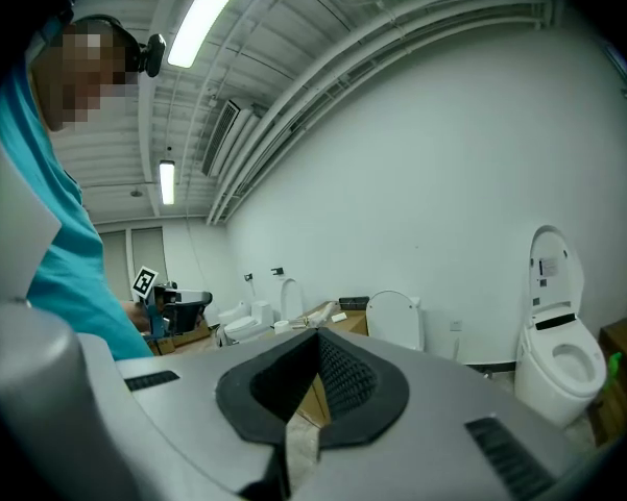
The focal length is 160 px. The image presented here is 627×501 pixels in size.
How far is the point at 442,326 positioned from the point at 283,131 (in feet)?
8.03

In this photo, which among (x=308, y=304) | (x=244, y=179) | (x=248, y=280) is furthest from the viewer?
(x=248, y=280)

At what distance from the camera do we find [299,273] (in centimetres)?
194.0

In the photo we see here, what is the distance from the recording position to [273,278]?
241.6 centimetres

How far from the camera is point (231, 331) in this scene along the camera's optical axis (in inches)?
75.39

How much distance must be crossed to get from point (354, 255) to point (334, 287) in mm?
424

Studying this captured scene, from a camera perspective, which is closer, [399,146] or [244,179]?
[399,146]

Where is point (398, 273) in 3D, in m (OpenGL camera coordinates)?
(0.653, -0.178, -1.118)

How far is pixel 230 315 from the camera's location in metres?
2.70

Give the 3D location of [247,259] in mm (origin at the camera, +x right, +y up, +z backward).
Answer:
(-1338, -191, -3070)

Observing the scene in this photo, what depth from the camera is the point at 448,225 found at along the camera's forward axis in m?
0.83

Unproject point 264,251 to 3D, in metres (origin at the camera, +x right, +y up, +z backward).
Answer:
(-0.805, -0.017, -2.520)

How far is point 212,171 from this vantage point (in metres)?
1.93

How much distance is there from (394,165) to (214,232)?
4116 millimetres

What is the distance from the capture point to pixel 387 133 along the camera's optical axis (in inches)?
39.62

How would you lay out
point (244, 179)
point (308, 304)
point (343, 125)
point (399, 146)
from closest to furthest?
point (399, 146) → point (343, 125) → point (308, 304) → point (244, 179)

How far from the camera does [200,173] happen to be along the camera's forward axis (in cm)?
220.4

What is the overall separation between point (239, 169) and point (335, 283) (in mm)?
2092

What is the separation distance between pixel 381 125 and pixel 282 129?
1107mm

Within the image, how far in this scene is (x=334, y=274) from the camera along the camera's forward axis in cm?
155.9

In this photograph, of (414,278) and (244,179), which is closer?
(414,278)

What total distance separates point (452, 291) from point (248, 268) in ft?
10.45

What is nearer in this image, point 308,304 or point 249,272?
point 308,304
